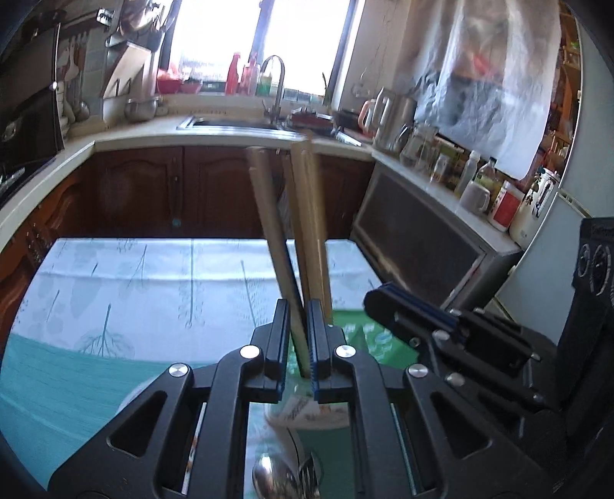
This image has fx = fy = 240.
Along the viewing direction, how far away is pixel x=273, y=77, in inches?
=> about 42 inches
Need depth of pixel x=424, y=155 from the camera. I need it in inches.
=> about 33 inches
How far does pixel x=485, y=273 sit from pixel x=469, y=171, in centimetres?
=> about 41 centimetres
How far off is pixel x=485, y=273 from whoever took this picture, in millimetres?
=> about 477 millimetres
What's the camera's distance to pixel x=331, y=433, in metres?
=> about 0.19 metres
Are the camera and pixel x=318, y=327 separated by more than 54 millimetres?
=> yes
